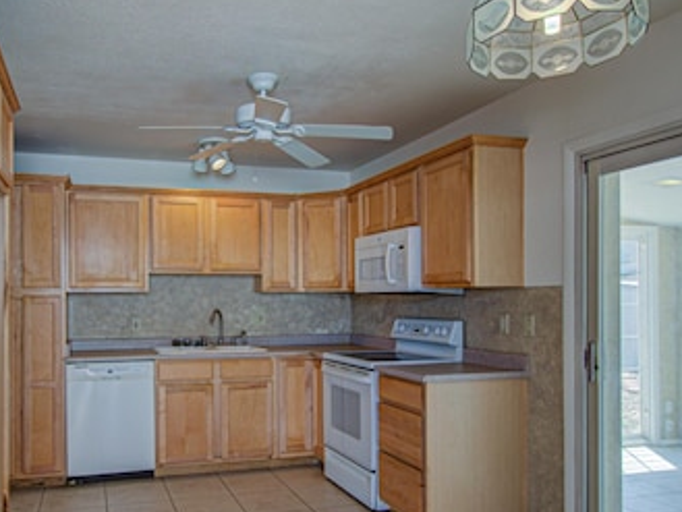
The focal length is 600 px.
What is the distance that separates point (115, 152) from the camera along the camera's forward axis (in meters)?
4.69

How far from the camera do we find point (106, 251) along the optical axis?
447 cm

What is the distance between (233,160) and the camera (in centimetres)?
510

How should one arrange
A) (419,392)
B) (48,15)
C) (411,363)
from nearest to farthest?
(48,15) → (419,392) → (411,363)

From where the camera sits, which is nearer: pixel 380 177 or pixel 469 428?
pixel 469 428

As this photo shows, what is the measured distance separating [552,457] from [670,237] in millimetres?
1255

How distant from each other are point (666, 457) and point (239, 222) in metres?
3.30

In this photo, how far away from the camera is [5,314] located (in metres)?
2.59

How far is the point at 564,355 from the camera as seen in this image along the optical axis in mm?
3281

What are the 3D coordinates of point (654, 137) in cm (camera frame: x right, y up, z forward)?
(135, 51, 293)

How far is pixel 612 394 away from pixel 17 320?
3.69 meters

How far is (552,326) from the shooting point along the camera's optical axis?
3371mm

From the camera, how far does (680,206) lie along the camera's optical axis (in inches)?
117

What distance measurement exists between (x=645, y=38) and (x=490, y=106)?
1088 mm

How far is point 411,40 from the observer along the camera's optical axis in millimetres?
2941

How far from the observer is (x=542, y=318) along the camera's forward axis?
345 centimetres

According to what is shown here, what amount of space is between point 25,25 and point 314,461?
3.72 metres

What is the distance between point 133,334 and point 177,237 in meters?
0.94

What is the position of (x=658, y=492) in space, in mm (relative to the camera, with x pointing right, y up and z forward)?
(1549, -1189, 3172)

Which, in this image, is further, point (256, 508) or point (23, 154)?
point (23, 154)

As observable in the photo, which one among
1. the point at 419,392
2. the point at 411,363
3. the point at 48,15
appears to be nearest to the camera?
the point at 48,15

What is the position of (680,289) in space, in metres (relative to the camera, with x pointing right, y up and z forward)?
(1.51, -0.16, 2.97)
